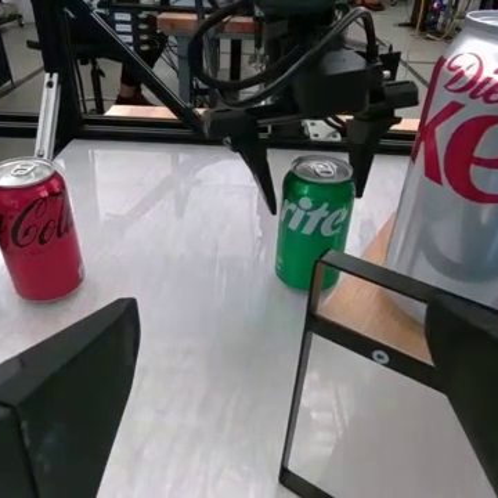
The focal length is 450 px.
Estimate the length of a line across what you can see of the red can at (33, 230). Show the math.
True size ≈ 13.3 cm
Edges: (18, 157), (48, 299)
Apparent size = sqrt((48 - 18)^2 + (299 - 157)^2) = 145 px
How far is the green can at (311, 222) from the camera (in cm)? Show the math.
True size ≈ 6.4 cm
Edges: (279, 219), (349, 226)
Apparent size = sqrt((349 - 279)^2 + (226 - 219)^2) = 70 px
Depth = focal length * true size / apparent size = 450 * 6.4 / 70 = 41.1 cm
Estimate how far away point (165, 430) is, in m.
0.33
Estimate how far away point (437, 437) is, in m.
0.21
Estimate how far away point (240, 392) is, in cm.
36.3
